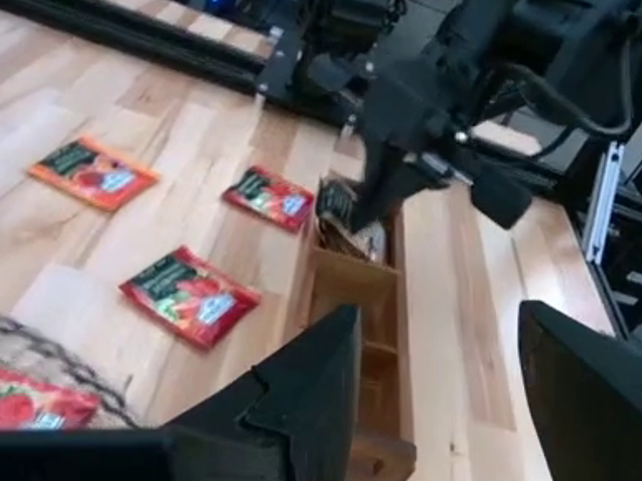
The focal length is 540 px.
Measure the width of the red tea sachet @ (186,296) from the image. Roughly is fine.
About 7cm, judging by the image.
